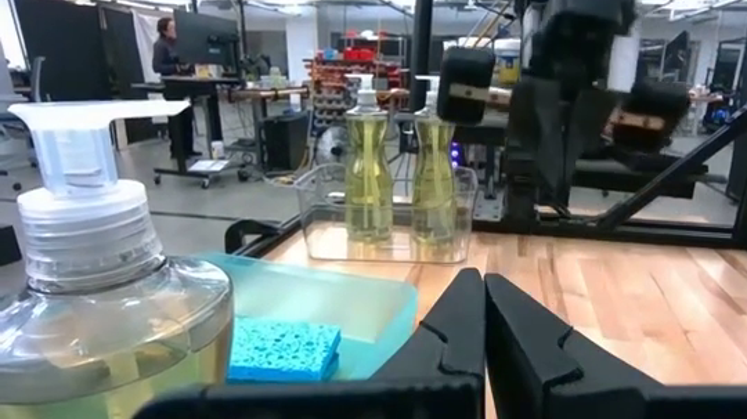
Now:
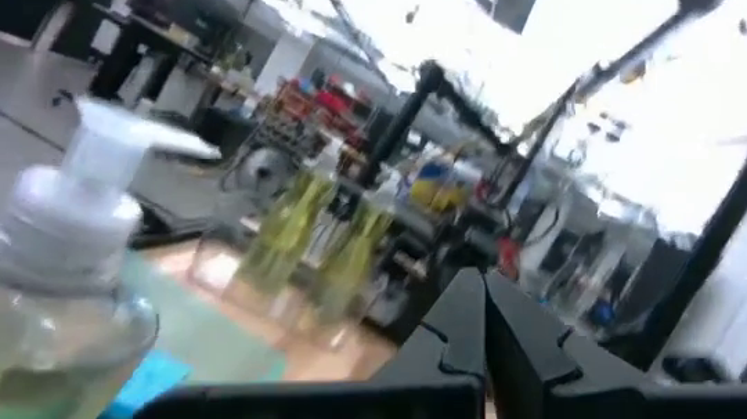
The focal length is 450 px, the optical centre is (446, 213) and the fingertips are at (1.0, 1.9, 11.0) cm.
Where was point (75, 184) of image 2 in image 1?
[65, 187]
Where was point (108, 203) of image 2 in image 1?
[108, 191]
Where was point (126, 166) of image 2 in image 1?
[101, 152]
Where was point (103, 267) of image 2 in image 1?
[143, 250]
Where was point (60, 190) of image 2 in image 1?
[57, 198]
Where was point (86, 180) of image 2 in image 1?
[69, 178]
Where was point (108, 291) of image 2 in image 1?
[155, 269]
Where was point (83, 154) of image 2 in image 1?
[53, 157]
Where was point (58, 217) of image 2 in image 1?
[70, 219]
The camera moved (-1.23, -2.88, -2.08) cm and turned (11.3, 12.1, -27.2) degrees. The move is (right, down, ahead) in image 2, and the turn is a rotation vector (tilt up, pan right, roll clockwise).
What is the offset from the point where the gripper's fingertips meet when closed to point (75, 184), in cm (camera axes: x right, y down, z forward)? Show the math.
In image 1: (65, 187)
Lens distortion: small
With the camera's turn undone = (65, 187) rotated by (-11.3, -12.1, 27.2) degrees = (-65, 47)
Parallax in x = -65 - 75 = -140 px
Pixels from centre = -65 - 446 = -511 px
Depth = (focal length * move right - pixels from centre * move ahead) / parallax = (450 * (-1.23) - (-511) * (-2.08)) / (-140) = (-553.5 - 1062.88) / (-140) = -1616.38 / (-140) = 11.5 cm
Right of the camera = (x - centre x) * depth / focal length = (75 - 446) * 11.5 / 450 = -9.5 cm
Down from the camera = (y - centre y) * depth / focal length = (184 - 213) * 11.5 / 450 = -0.7 cm
Offset = (right, down, depth) - fingertips = (-9.5, -0.7, 11.5) - (1.0, 1.9, 11.0) = (-10.5, -2.6, 0.5) cm
Between the fingers? no
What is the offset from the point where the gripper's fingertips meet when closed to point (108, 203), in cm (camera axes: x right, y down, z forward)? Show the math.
In image 1: (108, 191)
Lens distortion: small
With the camera's turn undone = (108, 191) rotated by (-11.3, -12.1, 27.2) degrees = (-16, 77)
Parallax in y = 77 - 203 = -126 px
Pixels from centre = 77 - 213 = -136 px
Depth = (focal length * move down - pixels from centre * move ahead) / parallax = (450 * (-2.88) - (-136) * (-2.08)) / (-126) = (-1296 - 282.88) / (-126) = -1578.88 / (-126) = 12.5 cm
Right of the camera = (x - centre x) * depth / focal length = (108 - 446) * 12.5 / 450 = -9.4 cm
Down from the camera = (y - centre y) * depth / focal length = (203 - 213) * 12.5 / 450 = -0.3 cm
Offset = (right, down, depth) - fingertips = (-9.4, -0.3, 12.5) - (1.0, 1.9, 11.0) = (-10.4, -2.2, 1.5) cm
Between the fingers? no
